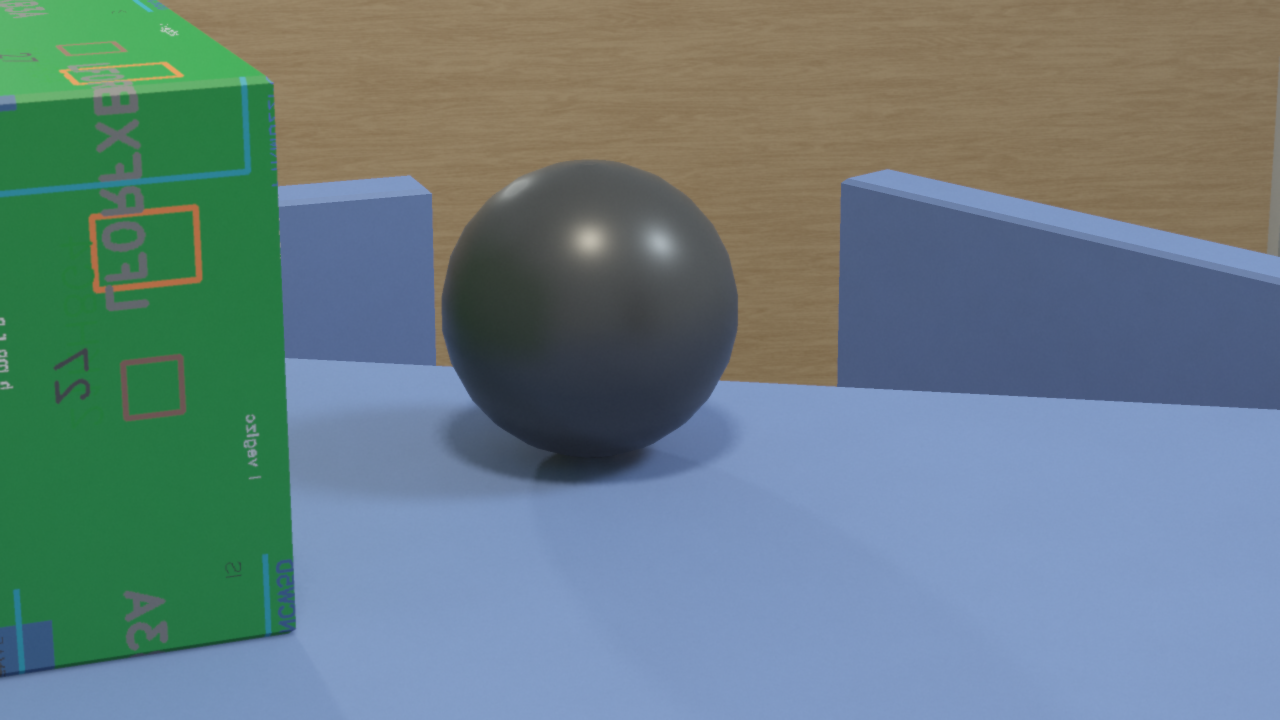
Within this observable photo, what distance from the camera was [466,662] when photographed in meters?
0.336

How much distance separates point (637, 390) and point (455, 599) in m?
0.048

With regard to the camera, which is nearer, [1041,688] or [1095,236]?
[1041,688]

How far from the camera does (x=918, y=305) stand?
22.32 inches

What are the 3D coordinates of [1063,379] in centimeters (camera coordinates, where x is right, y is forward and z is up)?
(8.2, 54.2, -0.4)

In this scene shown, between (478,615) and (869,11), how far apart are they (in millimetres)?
4167

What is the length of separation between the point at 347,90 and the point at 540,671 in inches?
161.07

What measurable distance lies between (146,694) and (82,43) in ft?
0.263

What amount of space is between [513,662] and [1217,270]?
0.218 meters

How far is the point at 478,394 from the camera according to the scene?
397 mm

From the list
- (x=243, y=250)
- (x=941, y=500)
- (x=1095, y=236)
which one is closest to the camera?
(x=243, y=250)

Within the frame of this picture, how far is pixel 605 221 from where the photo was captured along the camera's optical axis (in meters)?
0.387

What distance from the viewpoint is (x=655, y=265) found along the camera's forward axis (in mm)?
387

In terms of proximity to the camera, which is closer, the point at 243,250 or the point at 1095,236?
the point at 243,250

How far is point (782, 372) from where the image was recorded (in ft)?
15.137

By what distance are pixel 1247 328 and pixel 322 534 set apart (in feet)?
0.663

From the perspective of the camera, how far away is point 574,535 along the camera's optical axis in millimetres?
377

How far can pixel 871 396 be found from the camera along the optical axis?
0.436m

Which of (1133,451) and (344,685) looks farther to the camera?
(1133,451)

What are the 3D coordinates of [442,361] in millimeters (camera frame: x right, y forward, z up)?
(-318, 4525, -2)

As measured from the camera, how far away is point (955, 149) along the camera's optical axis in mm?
4546

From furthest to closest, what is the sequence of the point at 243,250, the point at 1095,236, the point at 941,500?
the point at 1095,236 → the point at 941,500 → the point at 243,250

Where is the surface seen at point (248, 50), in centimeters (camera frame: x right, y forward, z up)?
(-60.4, 433.5, 47.7)
